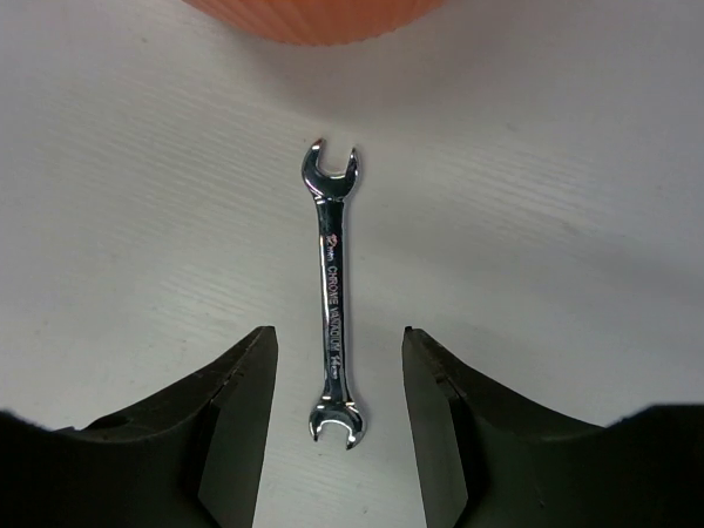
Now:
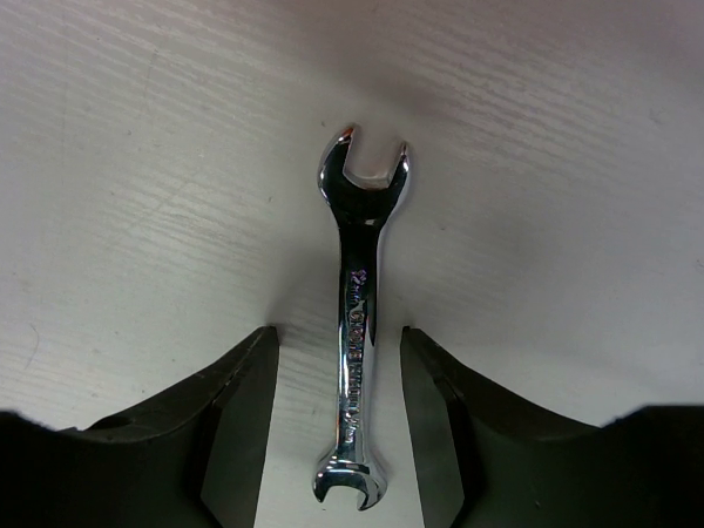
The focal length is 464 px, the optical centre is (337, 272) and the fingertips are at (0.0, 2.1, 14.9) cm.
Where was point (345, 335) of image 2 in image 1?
[325, 286]
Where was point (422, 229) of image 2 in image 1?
[372, 207]
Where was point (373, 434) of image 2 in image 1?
[354, 375]
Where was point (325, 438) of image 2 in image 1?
[317, 379]
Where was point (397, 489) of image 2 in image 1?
[378, 431]
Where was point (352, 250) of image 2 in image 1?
[326, 219]
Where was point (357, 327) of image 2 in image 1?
[333, 279]
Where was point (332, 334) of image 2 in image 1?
[317, 287]
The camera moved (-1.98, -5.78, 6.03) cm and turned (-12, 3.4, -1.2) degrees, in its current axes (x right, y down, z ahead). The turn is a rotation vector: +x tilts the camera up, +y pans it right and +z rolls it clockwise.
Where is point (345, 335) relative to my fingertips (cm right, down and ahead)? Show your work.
Same point in image 1: (325, 286)
Lens distortion: small
Without the rotation = (325, 286) rotated by (12, -3.4, 1.2) degrees = (298, 187)
Disparity in y = 187 - 335 = -148 px
Pixels from centre = 187 - 272 = -85 px
Depth = (focal length × move down - pixels from centre × move ahead) / disparity = (464 × (-5.78) - (-85) × 6.03) / (-148) = (-2681.92 - (-512.55)) / (-148) = -2169.37 / (-148) = 14.7 cm
Right of the camera = (x - centre x) × depth / focal length = (345 - 337) × 14.7 / 464 = 0.3 cm
Down from the camera = (y - centre y) × depth / focal length = (335 - 272) × 14.7 / 464 = 2.0 cm
From the fingertips = (right, down, depth) - fingertips = (0.3, 2.0, 14.7) - (0.0, 2.1, 14.9) = (0.3, -0.1, -0.2) cm
Between the fingers? yes
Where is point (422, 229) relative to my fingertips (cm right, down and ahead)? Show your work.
Same point in image 1: (372, 207)
Lens distortion: small
Without the rotation = (372, 207) rotated by (12, -3.4, 1.2) degrees = (348, 104)
Disparity in y = 104 - 229 = -125 px
Pixels from centre = 104 - 272 = -168 px
Depth = (focal length × move down - pixels from centre × move ahead) / disparity = (464 × (-5.78) - (-168) × 6.03) / (-125) = (-2681.92 - (-1013.04)) / (-125) = -1668.88 / (-125) = 13.4 cm
Right of the camera = (x - centre x) × depth / focal length = (422 - 337) × 13.4 / 464 = 2.5 cm
Down from the camera = (y - centre y) × depth / focal length = (229 - 272) × 13.4 / 464 = -1.2 cm
From the fingertips = (right, down, depth) - fingertips = (2.5, -1.2, 13.4) - (0.0, 2.1, 14.9) = (2.5, -3.3, -1.5) cm
Between the fingers? no
